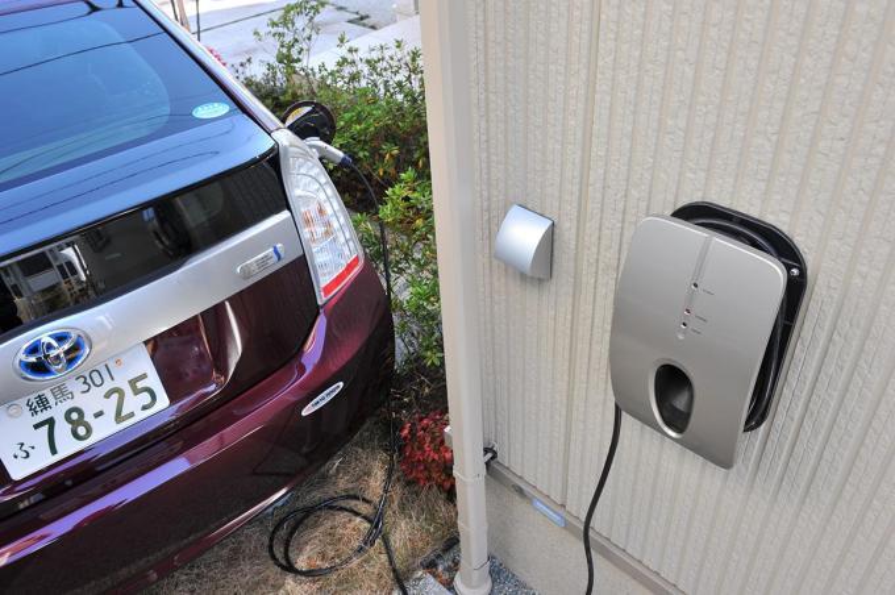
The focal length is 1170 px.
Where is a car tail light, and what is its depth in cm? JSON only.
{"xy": [319, 217], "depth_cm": 311.6}
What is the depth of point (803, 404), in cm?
222.9
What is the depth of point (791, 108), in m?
2.014
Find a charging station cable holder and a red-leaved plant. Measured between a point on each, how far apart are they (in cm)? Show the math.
Charging station cable holder: pixel (704, 324), depth ≈ 214.3 cm
Red-leaved plant: pixel (427, 450), depth ≈ 347.6 cm
Gap across the image ≈ 66.9 cm
Depth gap = 347.6 - 214.3 = 133.3 cm
Total distance = √(gap across the image² + depth gap²) = √(66.9² + 133.3²) = 149.1 cm
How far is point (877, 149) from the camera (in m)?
1.961
